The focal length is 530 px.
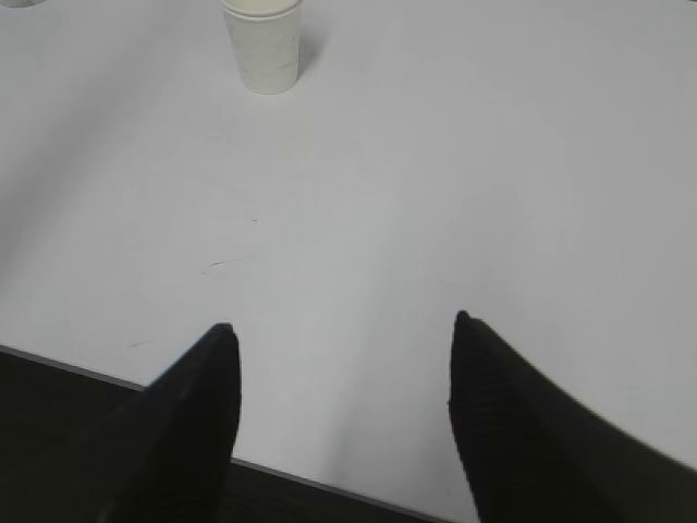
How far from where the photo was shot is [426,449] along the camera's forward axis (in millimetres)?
320

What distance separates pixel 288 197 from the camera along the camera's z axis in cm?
42.5

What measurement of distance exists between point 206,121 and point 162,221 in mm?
111

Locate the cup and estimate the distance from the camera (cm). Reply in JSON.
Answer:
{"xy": [263, 41], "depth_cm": 43.9}

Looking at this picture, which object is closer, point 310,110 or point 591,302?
point 591,302

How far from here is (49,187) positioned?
0.42m

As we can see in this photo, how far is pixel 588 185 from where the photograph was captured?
44.7cm

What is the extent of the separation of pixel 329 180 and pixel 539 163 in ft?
0.59

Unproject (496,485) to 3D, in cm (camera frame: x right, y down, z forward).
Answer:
(2.5, 4.3, 9.4)

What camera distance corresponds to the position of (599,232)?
1.378 ft

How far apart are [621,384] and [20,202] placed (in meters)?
0.45

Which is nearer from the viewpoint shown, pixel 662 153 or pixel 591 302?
pixel 591 302

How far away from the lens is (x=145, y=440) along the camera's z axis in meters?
0.07

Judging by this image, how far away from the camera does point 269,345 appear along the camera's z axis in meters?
0.35

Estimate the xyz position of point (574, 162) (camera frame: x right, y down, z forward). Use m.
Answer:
(0.192, -0.068, 0.462)

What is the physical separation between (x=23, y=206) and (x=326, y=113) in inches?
9.99

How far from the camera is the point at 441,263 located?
39.7 centimetres

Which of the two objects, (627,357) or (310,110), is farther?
(310,110)
